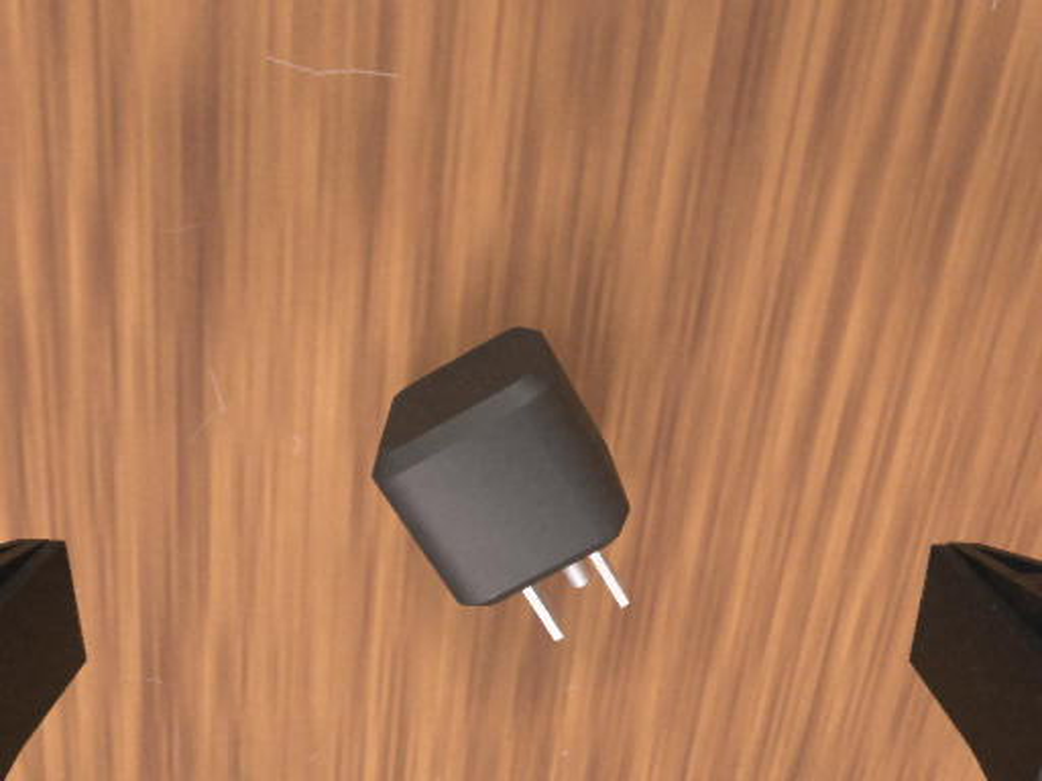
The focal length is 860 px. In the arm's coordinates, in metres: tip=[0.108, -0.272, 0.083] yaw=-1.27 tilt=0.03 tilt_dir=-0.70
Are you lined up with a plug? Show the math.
Plug: at (503, 474)
Going straight down, the gripper lands at: (498, 523)
Offset right in the picture ≈ 0.000 m
Offset up in the picture ≈ 0.008 m
Picture right, in the arm's axes = (cos(yaw), sin(yaw)) = (cos(-1.27), sin(-1.27)) = (0.296, -0.955)
Picture up, in the arm's axes = (-sin(yaw), cos(yaw)) = (0.955, 0.296)
Move = offset right · picture right + offset up · picture up = 0.000 · (0.296, -0.955) + 0.008 · (0.955, 0.296) = (0.008, 0.002) m
New position = tip + move = (0.108, -0.272) + (0.008, 0.002) = (0.116, -0.270) m
Length of the move = √(0.008² + 0.002²) = 0.008 m
Lined up (within 0.02 m)? 0.008 < 0.02, so yes
